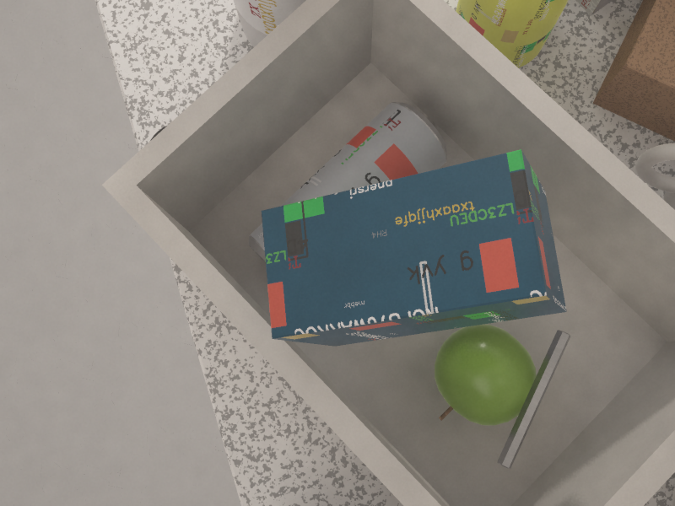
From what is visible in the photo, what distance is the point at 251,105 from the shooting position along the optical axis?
40.5cm

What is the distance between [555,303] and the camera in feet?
1.007

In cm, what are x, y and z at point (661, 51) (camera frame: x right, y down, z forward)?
(19.9, -12.3, 43.8)

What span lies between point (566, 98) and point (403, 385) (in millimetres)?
230

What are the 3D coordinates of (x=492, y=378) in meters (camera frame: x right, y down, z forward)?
(0.088, 0.071, 0.403)

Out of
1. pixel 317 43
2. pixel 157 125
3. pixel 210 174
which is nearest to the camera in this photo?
pixel 317 43

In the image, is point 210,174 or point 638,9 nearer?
point 210,174

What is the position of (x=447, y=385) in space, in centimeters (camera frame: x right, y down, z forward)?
(6.4, 7.8, 41.7)

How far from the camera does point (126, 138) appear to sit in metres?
1.329

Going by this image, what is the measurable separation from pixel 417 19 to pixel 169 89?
0.199m

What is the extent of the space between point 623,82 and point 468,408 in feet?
0.753

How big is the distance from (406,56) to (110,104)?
40.31 inches

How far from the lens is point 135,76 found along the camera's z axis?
20.11 inches

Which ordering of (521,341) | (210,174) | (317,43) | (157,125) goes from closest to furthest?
(317,43) → (210,174) → (521,341) → (157,125)

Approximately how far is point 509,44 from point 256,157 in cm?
18.0

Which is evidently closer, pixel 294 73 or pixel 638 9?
pixel 294 73

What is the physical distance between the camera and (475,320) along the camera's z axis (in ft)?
1.119

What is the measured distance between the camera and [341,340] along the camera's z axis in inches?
14.29

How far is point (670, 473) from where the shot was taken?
1.111 ft

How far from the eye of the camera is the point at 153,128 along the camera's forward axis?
19.82 inches

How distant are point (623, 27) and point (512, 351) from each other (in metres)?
0.259

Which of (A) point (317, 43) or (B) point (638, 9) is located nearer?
(A) point (317, 43)

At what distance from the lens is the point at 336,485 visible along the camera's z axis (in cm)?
45.7
